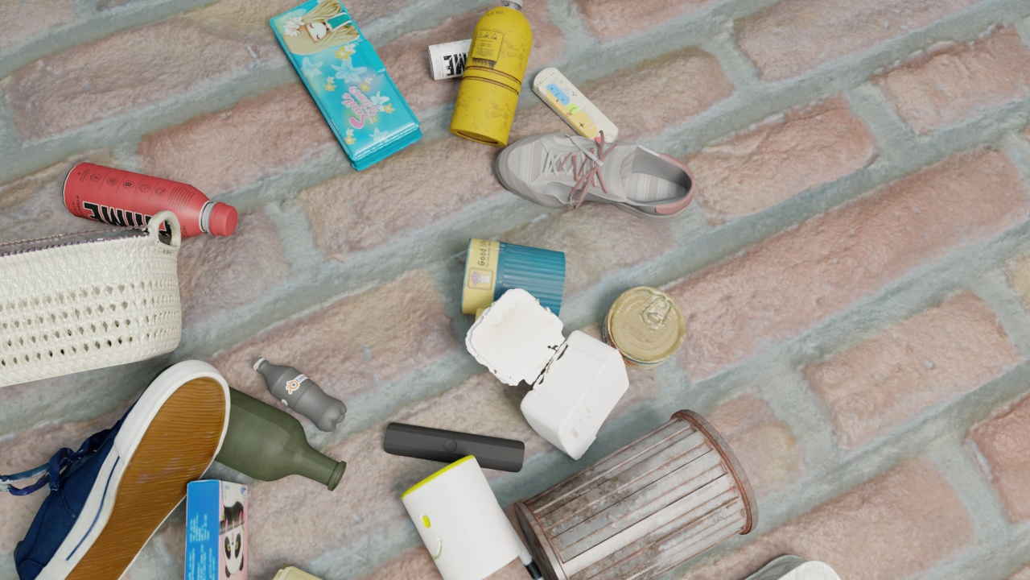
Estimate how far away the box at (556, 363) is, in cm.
73.8
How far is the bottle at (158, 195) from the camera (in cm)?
81.8
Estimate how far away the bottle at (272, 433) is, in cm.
74.4
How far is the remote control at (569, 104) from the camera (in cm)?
90.8
